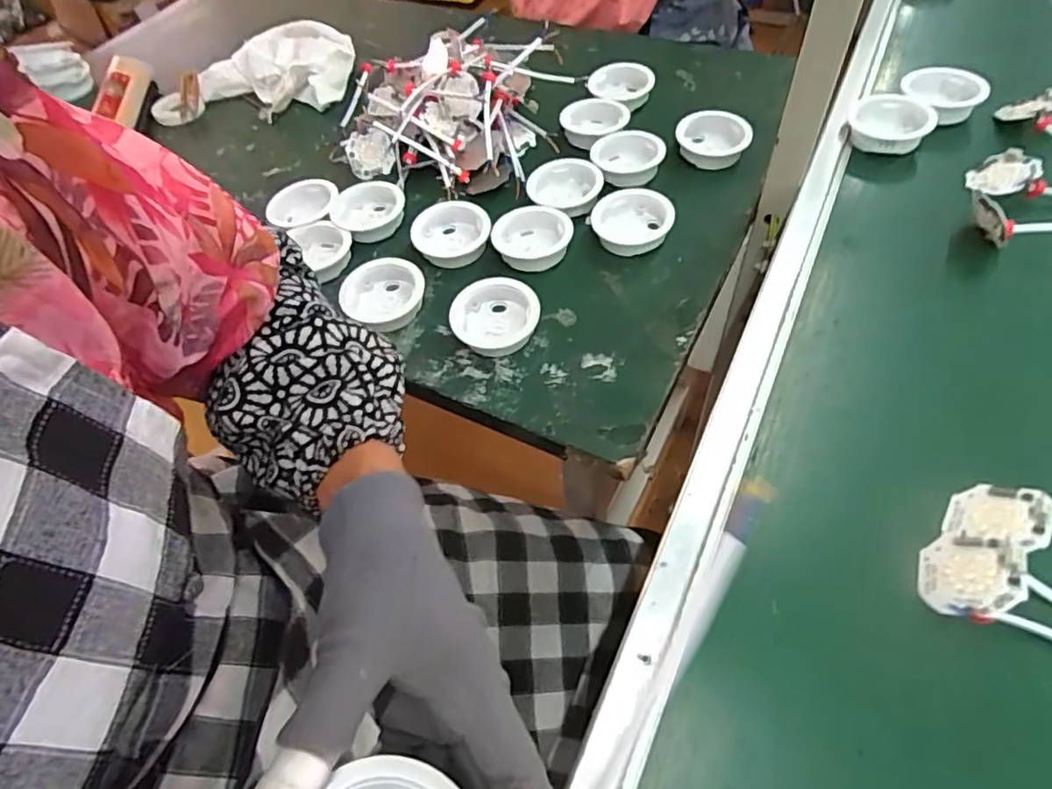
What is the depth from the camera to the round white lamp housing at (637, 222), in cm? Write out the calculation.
Edges: (588, 221), (675, 221)
True size across the line of sight ≈ 8.0 cm
Size in the image = 675 - 588 = 87 px
Focal length ≈ 590 px
Distance = focal length · true size / size in the image = 590 · 8.0 / 87 = 54.3 cm
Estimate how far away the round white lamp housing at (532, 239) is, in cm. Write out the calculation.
Edges: (490, 235), (573, 235)
True size across the line of sight ≈ 7.7 cm
Size in the image = 573 - 490 = 83 px
Distance = focal length · true size / size in the image = 590 · 7.7 / 83 = 54.7 cm
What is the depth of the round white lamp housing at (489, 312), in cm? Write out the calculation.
Edges: (448, 317), (540, 317)
True size across the line of sight ≈ 7.7 cm
Size in the image = 540 - 448 = 92 px
Distance = focal length · true size / size in the image = 590 · 7.7 / 92 = 49.4 cm
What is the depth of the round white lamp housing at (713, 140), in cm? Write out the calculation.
Edges: (674, 135), (753, 135)
True size across the line of sight ≈ 8.1 cm
Size in the image = 753 - 674 = 79 px
Distance = focal length · true size / size in the image = 590 · 8.1 / 79 = 60.5 cm
